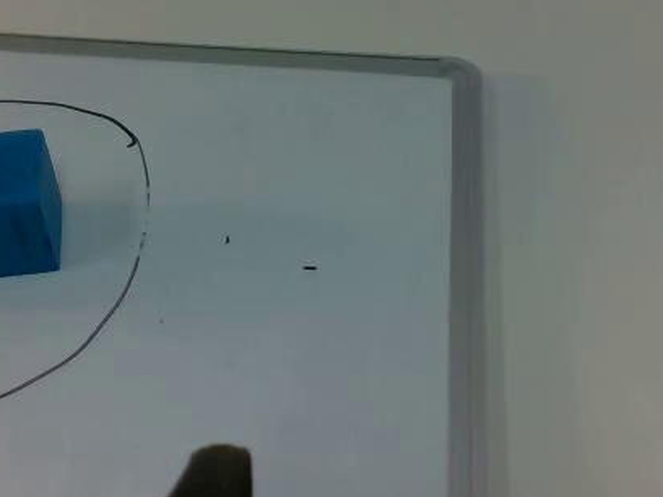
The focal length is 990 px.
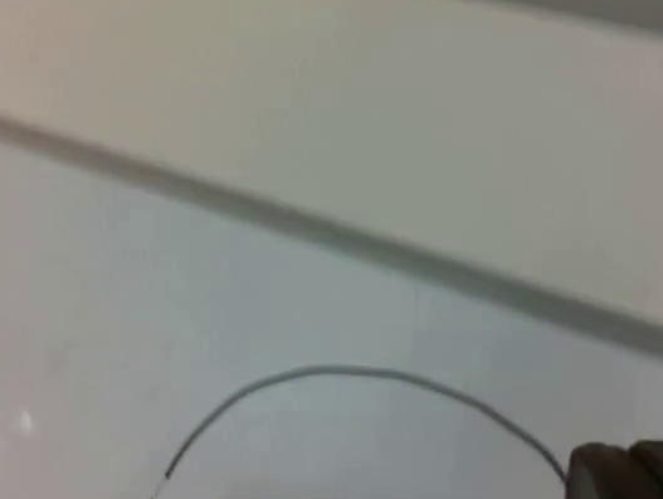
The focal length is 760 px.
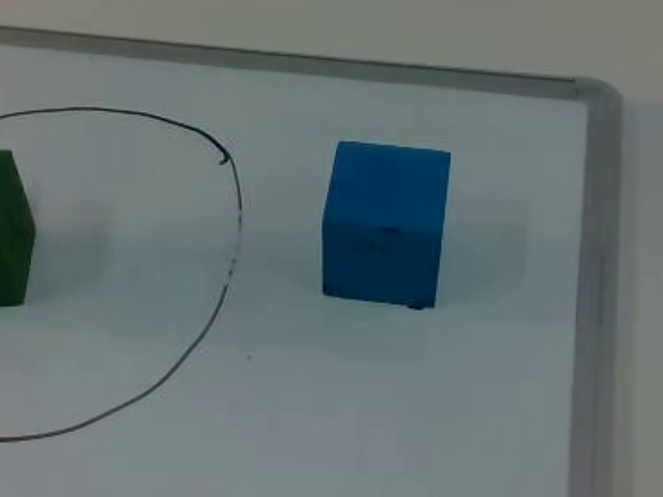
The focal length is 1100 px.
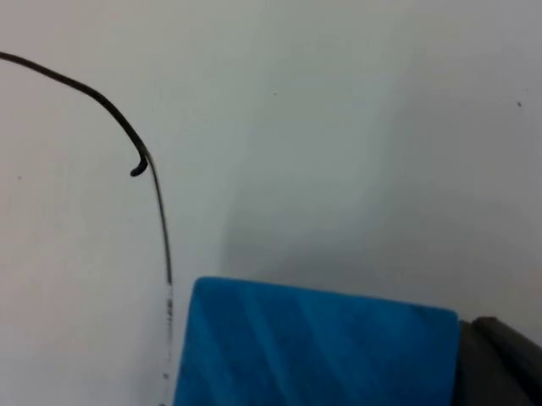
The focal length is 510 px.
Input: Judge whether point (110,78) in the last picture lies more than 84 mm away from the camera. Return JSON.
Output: {"value": true}
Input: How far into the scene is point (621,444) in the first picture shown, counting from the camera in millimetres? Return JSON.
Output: {"value_mm": 418}
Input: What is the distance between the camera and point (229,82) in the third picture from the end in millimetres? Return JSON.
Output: {"value_mm": 446}
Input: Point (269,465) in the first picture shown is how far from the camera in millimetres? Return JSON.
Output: {"value_mm": 406}
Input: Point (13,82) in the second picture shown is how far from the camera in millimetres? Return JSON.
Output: {"value_mm": 463}
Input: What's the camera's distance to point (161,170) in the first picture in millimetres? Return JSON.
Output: {"value_mm": 522}
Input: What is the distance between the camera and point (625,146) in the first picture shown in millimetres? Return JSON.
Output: {"value_mm": 537}
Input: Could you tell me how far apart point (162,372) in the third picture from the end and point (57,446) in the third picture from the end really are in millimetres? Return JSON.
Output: {"value_mm": 55}
